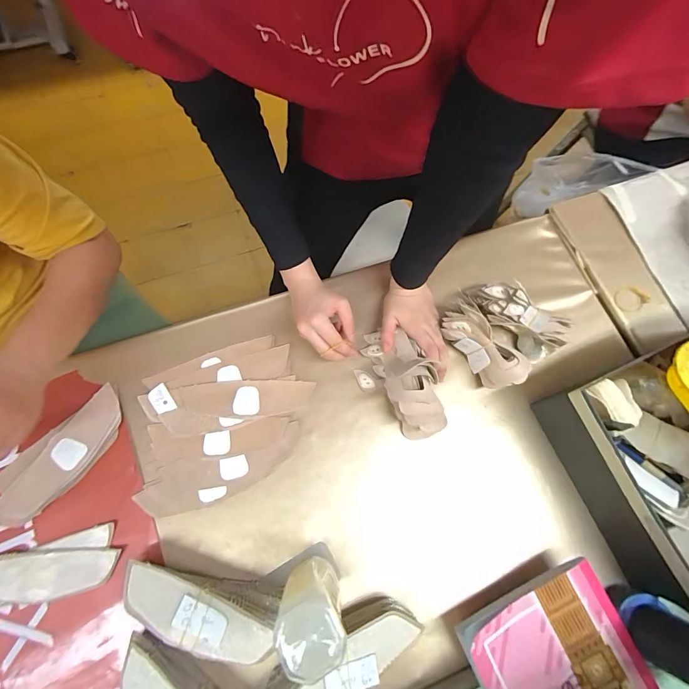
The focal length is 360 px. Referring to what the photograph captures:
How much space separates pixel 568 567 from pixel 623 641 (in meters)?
0.083

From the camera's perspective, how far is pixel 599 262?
1.900 feet

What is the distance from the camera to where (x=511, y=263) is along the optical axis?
56.8 centimetres

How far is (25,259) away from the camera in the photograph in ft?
1.716

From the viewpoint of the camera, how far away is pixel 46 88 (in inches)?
58.87

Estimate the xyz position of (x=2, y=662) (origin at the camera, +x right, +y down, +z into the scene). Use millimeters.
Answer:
(-376, 350, 393)

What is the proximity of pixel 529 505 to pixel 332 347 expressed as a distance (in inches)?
13.34

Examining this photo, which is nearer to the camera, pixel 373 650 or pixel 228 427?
pixel 373 650

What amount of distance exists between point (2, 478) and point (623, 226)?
985 millimetres

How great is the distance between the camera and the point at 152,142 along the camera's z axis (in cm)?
167.6

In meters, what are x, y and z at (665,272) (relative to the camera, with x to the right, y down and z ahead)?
(0.516, -0.115, 0.574)

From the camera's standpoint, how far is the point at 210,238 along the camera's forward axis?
1395mm

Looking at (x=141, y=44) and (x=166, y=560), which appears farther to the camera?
(x=166, y=560)

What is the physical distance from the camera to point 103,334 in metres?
0.568

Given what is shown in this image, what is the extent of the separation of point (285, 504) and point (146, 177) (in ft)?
5.818

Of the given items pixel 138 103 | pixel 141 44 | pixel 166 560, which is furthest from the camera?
pixel 138 103

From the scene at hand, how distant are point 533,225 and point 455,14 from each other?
0.482 meters

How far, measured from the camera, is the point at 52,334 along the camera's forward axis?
42.2 centimetres

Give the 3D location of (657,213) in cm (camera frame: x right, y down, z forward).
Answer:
(53.2, -22.2, 60.7)

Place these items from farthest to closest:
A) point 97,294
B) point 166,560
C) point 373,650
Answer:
point 97,294 > point 166,560 > point 373,650

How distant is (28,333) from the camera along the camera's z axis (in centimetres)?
40.0

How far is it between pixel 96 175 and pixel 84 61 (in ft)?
1.695

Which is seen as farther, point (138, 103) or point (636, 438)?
point (138, 103)
